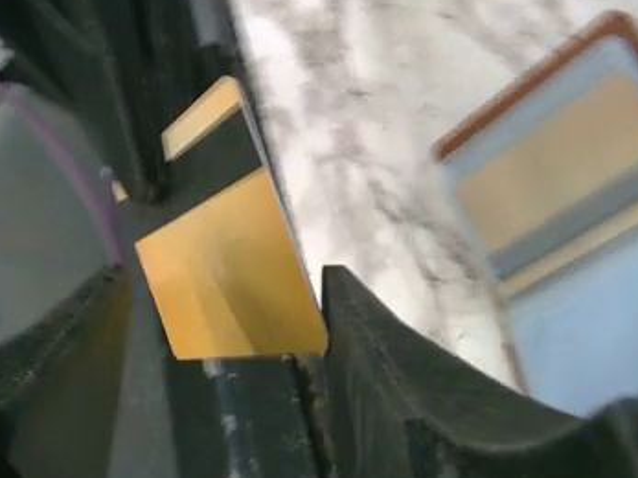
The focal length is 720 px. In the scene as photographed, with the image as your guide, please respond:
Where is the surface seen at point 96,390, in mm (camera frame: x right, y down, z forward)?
(-36, 24, 115)

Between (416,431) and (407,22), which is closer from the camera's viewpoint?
(416,431)

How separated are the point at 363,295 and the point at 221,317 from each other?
2.06 inches

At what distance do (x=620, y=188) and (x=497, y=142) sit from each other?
61 millimetres

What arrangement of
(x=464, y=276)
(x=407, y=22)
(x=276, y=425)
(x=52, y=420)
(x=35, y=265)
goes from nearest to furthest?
(x=52, y=420) → (x=464, y=276) → (x=407, y=22) → (x=276, y=425) → (x=35, y=265)

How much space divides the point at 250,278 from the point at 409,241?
0.731 feet

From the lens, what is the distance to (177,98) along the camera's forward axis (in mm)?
164

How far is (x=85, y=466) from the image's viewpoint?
4.31 inches

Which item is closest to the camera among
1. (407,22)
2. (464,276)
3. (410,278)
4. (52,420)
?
(52,420)

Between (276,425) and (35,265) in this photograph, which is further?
(35,265)

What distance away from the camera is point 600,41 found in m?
0.304

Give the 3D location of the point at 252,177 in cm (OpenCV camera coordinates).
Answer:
(-1.3, -1.2, 14.0)

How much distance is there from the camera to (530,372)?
29.9 centimetres

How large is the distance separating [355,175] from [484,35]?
0.333 feet

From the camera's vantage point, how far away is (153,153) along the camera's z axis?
0.165 m

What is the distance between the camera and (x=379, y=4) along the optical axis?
40.9 cm

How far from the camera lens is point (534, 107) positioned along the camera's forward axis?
323 mm

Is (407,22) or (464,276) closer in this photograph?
(464,276)

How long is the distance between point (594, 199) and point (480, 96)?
79mm

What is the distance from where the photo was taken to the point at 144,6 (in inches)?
6.08

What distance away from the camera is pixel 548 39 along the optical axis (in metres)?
0.323

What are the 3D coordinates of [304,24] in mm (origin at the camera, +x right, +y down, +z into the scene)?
(-10, -139, 459)

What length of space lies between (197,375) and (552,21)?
309 mm
